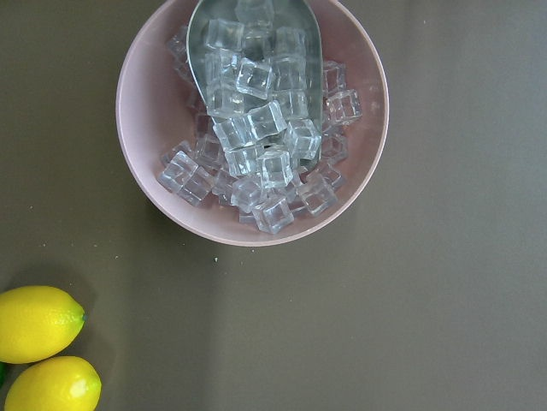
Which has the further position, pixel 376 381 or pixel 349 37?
pixel 376 381

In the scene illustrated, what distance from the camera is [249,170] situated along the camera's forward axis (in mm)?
303

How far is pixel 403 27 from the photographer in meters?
0.375

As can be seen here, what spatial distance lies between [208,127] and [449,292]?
0.279 m

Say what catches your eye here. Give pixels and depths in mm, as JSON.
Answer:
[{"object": "round pink bowl", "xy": [137, 77], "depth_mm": 301}]

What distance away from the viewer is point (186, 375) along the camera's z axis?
39.4cm

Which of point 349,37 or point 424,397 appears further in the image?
point 424,397

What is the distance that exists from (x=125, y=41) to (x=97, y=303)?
0.845 feet

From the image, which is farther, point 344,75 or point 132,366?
point 132,366

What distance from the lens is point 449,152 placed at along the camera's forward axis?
37.9 centimetres

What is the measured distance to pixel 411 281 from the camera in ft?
1.265

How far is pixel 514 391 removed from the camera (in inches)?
15.29

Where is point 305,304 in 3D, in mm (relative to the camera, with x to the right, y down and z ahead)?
(30, 98, 389)

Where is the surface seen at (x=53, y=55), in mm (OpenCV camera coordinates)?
(-215, -144, 382)

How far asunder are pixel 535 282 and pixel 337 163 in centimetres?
23.1

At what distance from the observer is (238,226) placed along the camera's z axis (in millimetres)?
327

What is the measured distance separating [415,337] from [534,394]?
13.1 centimetres

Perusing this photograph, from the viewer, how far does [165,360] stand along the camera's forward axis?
39.3 centimetres
